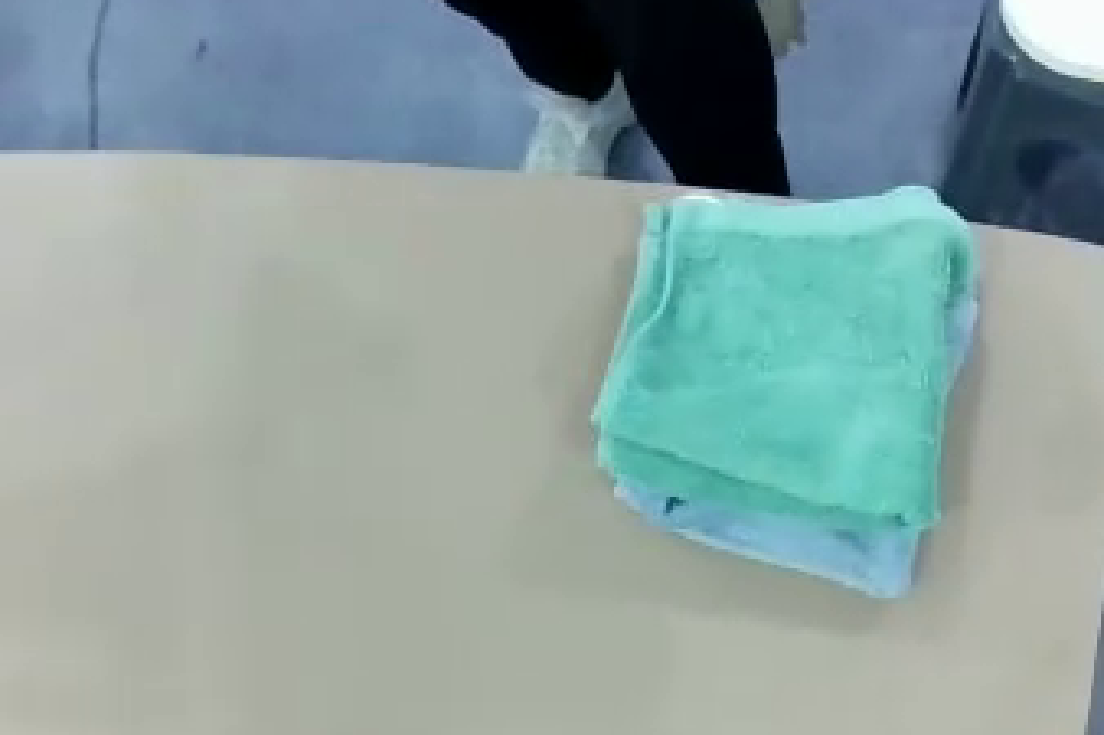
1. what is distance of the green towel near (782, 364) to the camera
It's roughly 22.0 in from the lens.
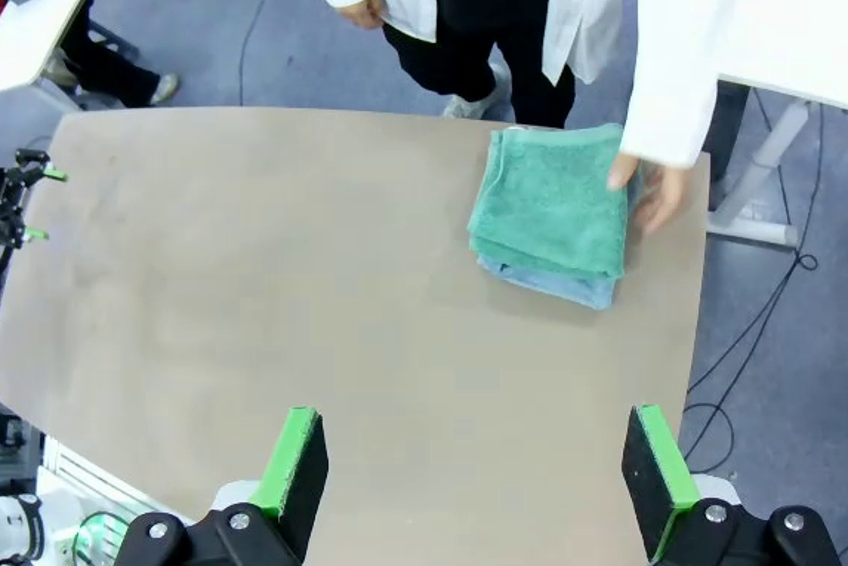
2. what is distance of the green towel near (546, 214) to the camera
It's roughly 21.9 in from the lens.
